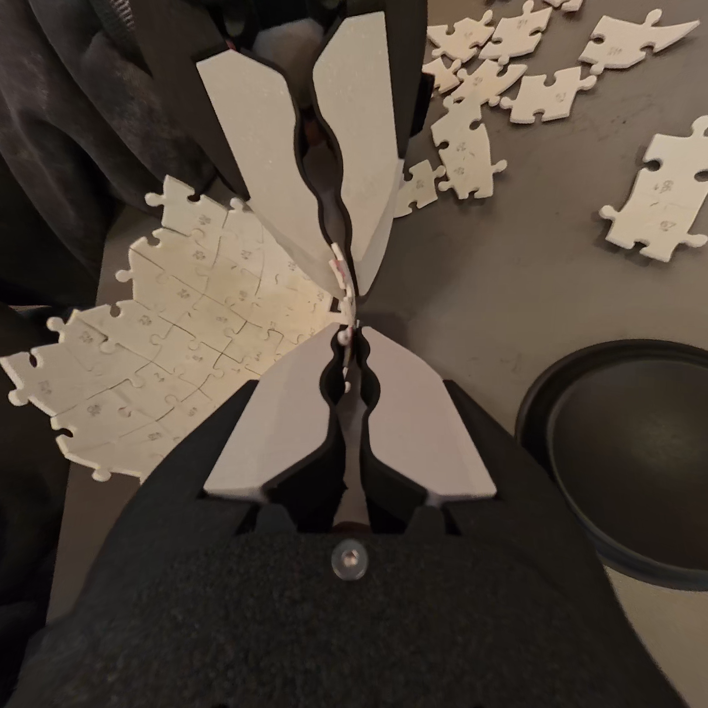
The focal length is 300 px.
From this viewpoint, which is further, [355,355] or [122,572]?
[355,355]

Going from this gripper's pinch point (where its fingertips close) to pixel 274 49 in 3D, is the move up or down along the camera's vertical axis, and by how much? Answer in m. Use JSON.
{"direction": "up", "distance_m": 0.103}

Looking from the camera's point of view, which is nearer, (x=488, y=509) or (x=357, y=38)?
(x=488, y=509)

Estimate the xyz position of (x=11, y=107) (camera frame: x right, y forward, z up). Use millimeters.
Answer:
(-225, 195, 162)

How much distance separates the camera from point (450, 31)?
0.612ft

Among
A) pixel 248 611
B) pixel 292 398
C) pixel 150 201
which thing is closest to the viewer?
pixel 248 611

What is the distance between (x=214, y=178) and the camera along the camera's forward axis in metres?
0.242

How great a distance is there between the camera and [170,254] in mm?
149

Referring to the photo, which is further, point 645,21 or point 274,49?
point 645,21

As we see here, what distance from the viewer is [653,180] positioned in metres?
0.131

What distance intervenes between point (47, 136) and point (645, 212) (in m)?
0.360

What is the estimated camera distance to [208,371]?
16.2 cm

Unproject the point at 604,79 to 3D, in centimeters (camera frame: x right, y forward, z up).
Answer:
(12.6, 14.9, 13.8)

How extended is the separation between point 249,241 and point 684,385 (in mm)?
195

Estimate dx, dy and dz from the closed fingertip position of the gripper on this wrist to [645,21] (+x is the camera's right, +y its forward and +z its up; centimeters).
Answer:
(14.2, 0.1, 15.1)

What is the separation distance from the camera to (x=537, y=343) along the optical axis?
0.139 meters

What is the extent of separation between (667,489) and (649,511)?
10 mm

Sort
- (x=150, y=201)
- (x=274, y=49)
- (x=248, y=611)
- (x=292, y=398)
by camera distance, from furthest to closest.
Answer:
(x=150, y=201) → (x=274, y=49) → (x=292, y=398) → (x=248, y=611)

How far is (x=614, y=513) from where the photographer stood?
108 millimetres

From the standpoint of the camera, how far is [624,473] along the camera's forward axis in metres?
0.109

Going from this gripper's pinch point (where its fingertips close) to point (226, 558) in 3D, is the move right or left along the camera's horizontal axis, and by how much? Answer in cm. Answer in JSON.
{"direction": "left", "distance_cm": 2.0}

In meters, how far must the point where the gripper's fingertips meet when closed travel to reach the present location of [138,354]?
0.106

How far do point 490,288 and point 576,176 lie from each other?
67 millimetres

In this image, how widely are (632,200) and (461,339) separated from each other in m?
0.094

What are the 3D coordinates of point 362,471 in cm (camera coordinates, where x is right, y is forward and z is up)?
(0.2, 7.9, -3.1)

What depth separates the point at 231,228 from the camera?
6.03 inches

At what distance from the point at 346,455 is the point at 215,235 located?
0.438 ft
